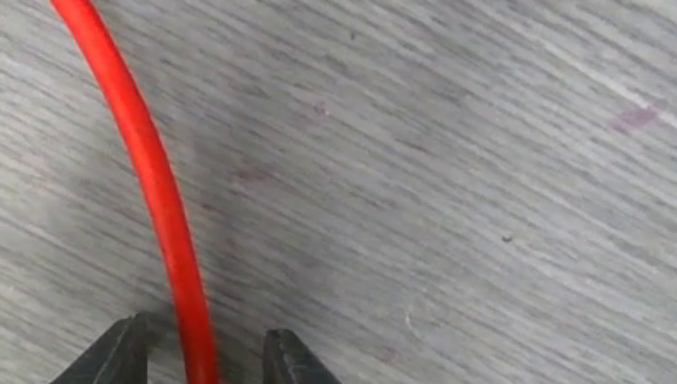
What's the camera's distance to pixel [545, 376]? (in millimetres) Its depth is about 157 millimetres.
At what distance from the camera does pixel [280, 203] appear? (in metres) It's roughly 0.146 metres from the lens.
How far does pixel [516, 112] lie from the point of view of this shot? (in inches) That's 5.8 inches.
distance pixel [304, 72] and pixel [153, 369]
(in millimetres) Roughly 67 millimetres.
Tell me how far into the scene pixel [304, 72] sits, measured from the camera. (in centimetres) That's 14.3 centimetres.
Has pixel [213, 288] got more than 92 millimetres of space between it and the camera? Yes.
